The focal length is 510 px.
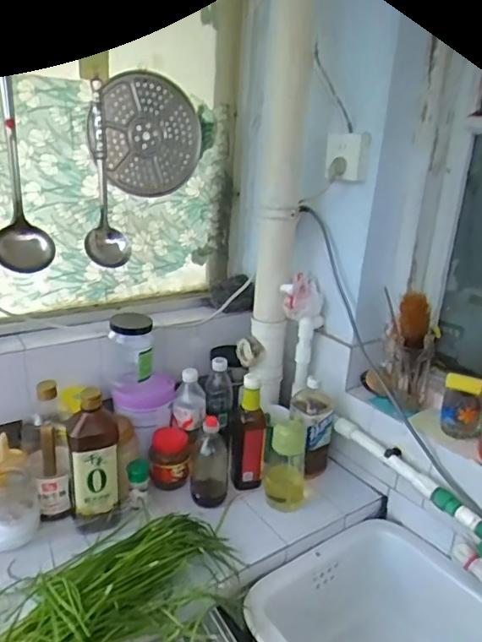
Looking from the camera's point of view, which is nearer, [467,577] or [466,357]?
[467,577]

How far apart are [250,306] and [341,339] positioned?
0.219 metres

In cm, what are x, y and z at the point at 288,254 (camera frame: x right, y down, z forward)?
(9.9, -13.8, 106.6)

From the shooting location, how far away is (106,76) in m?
1.015

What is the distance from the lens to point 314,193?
108.1 centimetres

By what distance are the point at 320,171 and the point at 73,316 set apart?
0.610 m

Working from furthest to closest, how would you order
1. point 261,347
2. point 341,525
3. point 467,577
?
point 261,347 → point 341,525 → point 467,577

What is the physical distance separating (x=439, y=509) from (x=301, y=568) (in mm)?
345

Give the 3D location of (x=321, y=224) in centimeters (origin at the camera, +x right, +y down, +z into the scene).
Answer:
(17.0, -20.4, 108.1)

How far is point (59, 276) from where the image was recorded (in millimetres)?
1098

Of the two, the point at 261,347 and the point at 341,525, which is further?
the point at 261,347

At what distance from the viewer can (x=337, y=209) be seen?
1.040m

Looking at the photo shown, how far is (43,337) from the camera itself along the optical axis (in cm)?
104.2

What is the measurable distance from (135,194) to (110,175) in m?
0.073

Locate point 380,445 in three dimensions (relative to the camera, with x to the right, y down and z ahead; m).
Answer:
(0.281, 0.252, 1.040)

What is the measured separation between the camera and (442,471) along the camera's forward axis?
93.8 cm

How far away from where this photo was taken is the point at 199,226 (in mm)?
1272

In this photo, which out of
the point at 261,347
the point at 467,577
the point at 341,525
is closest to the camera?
the point at 467,577

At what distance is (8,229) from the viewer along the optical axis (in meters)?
0.972

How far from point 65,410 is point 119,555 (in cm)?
28.6

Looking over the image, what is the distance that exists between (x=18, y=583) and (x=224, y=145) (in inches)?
38.91

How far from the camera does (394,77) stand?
93.2 cm

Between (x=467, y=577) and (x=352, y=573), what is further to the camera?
(x=352, y=573)
